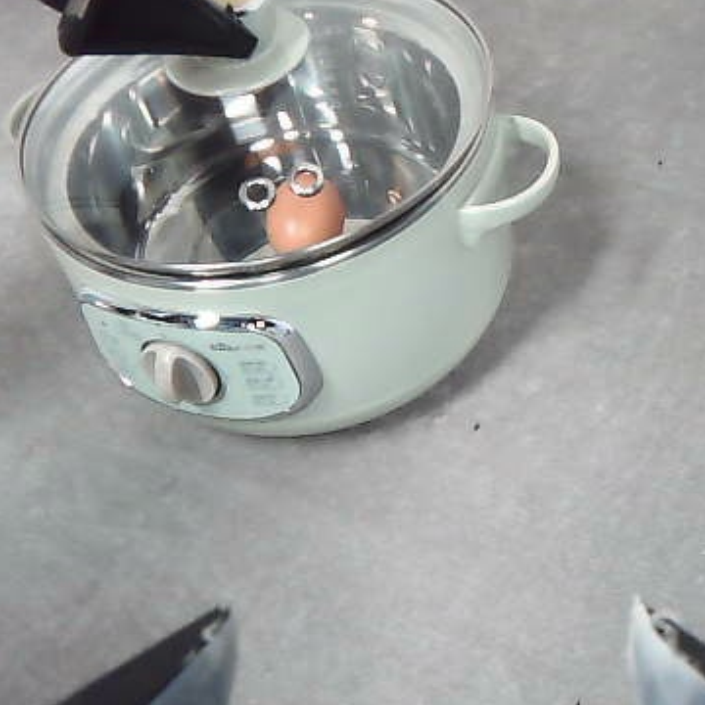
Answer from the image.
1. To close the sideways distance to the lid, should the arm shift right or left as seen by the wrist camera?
left
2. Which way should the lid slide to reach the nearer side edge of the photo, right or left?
left
